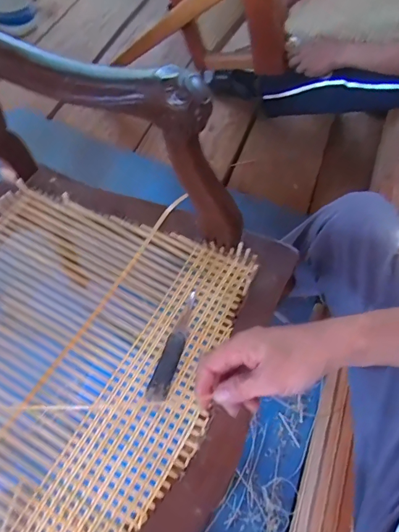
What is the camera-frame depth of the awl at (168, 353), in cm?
52.8
